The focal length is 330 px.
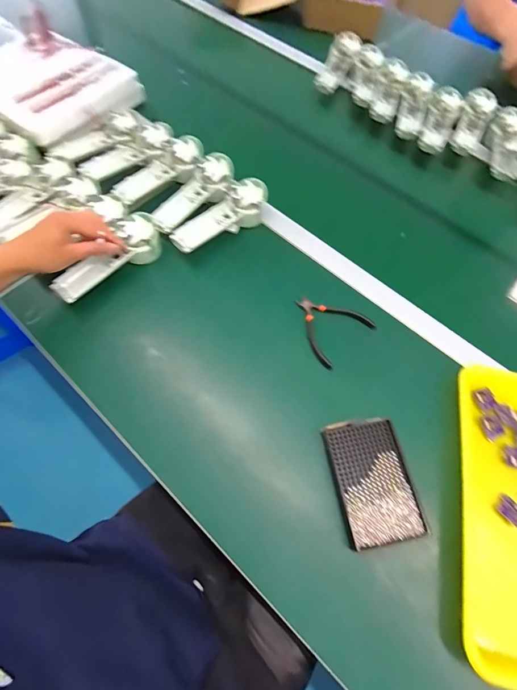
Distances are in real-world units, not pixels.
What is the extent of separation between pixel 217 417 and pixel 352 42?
85.4 cm

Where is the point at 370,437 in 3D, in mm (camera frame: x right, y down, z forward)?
(142, 118, 415)

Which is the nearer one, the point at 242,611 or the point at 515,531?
the point at 515,531

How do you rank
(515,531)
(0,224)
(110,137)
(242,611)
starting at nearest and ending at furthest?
(515,531) < (242,611) < (0,224) < (110,137)

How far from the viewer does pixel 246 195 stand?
1.783 feet

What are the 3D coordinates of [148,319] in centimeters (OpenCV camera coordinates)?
(-18.7, -4.4, 55.4)

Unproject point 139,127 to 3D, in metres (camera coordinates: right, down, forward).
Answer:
(-0.220, -0.403, 0.604)

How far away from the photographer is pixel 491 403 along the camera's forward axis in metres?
0.438

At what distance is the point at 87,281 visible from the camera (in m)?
0.477

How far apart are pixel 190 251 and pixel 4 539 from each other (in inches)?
16.21

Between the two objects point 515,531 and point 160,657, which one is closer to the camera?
point 160,657

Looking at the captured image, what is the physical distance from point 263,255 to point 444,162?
45.5 cm

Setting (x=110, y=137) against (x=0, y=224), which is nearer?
(x=0, y=224)

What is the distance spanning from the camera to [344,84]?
2.381ft

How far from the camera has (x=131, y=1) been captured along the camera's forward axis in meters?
0.999

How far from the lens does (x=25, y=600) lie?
29.2 centimetres

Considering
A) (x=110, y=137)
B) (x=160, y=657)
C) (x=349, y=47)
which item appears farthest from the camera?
(x=349, y=47)

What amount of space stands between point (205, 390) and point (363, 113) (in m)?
0.678

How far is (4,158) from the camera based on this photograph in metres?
0.559

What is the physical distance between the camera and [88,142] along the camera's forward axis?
0.627 meters

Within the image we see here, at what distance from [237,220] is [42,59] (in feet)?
1.873

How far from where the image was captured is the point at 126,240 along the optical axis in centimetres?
50.5

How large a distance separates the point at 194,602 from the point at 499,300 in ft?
3.501
